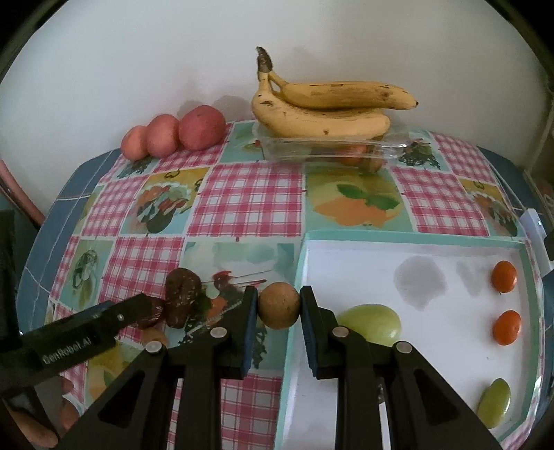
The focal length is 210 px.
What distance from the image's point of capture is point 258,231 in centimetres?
20.6

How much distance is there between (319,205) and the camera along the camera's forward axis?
21.3 cm

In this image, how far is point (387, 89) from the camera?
0.181 m

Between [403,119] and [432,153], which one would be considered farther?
[403,119]

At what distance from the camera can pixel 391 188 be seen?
0.217 metres

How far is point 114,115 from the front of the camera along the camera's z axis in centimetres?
32.4

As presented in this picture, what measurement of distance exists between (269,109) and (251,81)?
6.24 inches

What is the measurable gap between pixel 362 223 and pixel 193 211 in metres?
0.184

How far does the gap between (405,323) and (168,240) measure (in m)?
0.248

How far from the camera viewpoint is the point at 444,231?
17.5 cm

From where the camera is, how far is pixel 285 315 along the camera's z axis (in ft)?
0.336

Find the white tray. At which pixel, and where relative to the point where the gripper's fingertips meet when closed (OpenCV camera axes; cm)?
[450, 249], offset (16.8, -2.5, 2.6)

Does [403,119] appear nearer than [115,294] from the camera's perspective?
No

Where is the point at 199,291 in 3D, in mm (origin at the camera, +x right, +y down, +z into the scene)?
(-66, 47, 172)

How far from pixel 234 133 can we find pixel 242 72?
0.113 metres

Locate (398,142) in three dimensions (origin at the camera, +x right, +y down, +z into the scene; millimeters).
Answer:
(129, -101, 182)

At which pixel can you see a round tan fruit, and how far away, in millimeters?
(279, 305), 104 millimeters

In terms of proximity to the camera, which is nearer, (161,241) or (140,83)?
(161,241)

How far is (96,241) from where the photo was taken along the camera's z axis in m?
0.238
